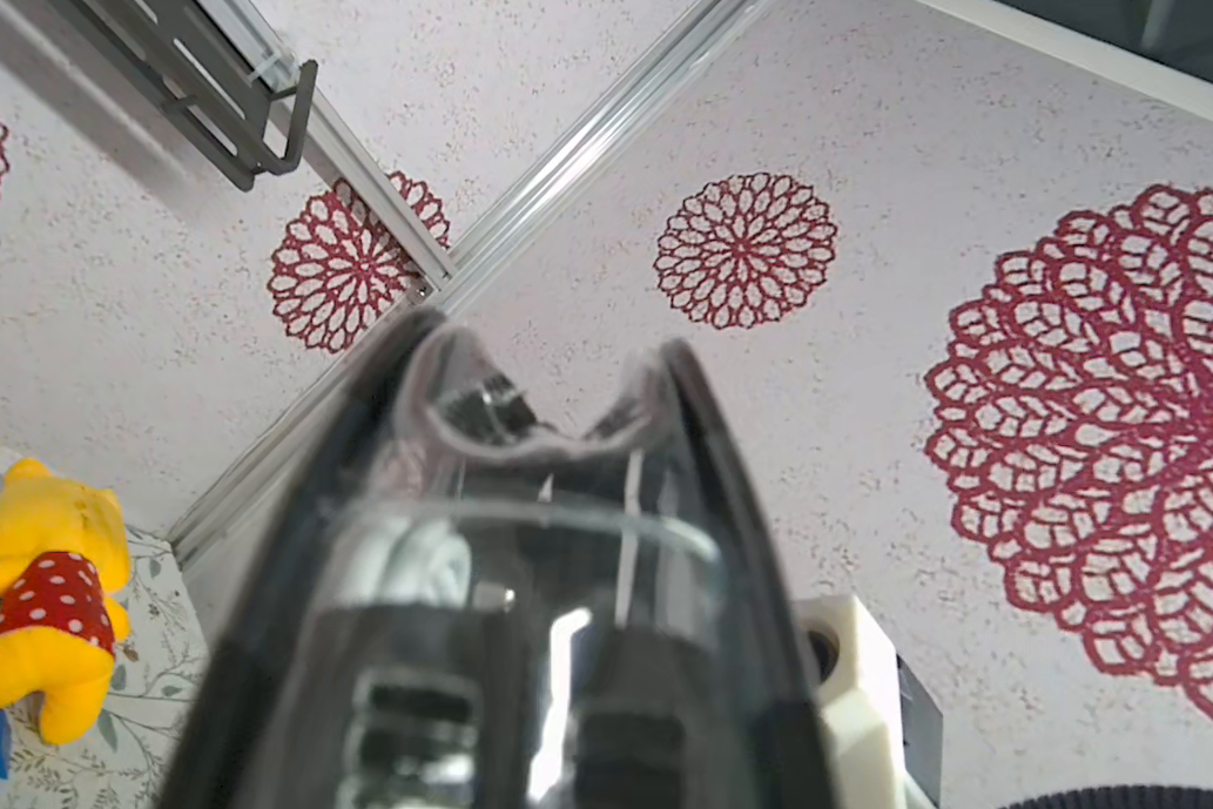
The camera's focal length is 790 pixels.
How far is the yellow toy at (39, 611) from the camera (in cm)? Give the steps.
Physical span ≈ 16.5 cm
Opposite edges: (4, 707), (86, 486)
Apparent span = √((86 − 4)² + (707 − 486)²) = 236 px
Depth = focal length × physical span ÷ apparent span = 790 × 16.5 ÷ 236 = 55.2 cm
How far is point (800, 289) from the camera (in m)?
0.736
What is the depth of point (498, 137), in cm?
82.6
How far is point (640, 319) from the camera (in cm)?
79.5
